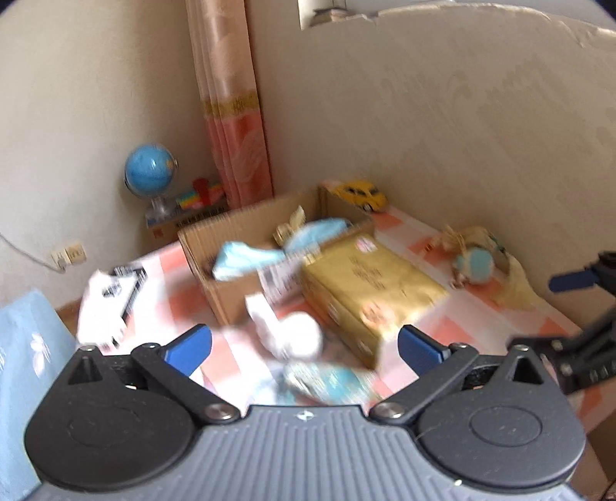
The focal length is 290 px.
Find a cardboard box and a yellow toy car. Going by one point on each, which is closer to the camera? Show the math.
Cardboard box: pixel (253, 225), depth ≈ 41.3 cm
Yellow toy car: pixel (362, 194), depth ≈ 49.6 cm
Compare the depths: 41.3 < 49.6
Closer to the camera: cardboard box
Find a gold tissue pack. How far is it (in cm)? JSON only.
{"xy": [360, 284], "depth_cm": 26.8}
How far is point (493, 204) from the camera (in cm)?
33.0
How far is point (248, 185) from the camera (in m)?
0.906
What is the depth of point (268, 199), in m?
0.985
